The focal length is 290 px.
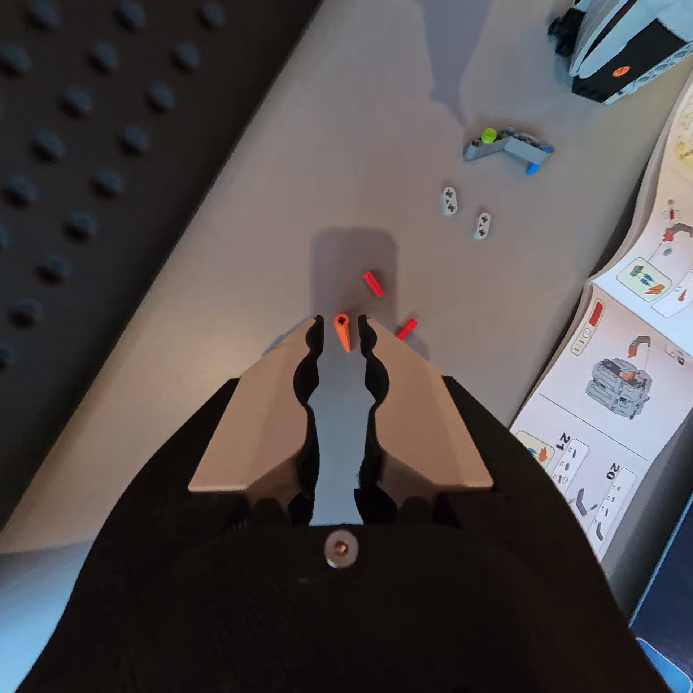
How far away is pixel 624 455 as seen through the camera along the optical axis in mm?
215

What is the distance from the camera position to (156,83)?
12.4cm

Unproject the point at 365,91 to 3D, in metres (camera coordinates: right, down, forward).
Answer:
(0.010, -0.141, 0.161)

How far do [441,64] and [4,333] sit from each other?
10.11 inches

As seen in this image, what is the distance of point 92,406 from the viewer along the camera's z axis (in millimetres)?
148

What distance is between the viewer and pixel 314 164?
160 mm

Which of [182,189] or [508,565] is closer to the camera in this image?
[508,565]

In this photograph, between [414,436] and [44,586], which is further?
[44,586]

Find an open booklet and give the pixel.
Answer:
[619,376]

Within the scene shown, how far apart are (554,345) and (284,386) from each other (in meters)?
0.194

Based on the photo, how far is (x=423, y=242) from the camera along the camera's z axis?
175 mm

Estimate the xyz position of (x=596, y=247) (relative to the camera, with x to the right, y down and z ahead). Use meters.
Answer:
(0.171, -0.067, 0.199)

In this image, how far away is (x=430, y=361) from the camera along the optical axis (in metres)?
0.183

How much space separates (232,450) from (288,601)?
3.6 cm

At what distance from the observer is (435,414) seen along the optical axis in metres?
0.082

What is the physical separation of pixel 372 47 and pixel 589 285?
0.647 ft

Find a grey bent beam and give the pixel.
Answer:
(505, 148)

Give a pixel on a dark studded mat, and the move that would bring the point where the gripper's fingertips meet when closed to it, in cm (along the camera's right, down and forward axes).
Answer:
(75, 150), offset (-11.0, -6.8, -3.3)

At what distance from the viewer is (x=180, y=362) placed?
0.508 feet

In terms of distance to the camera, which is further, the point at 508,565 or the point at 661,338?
the point at 661,338
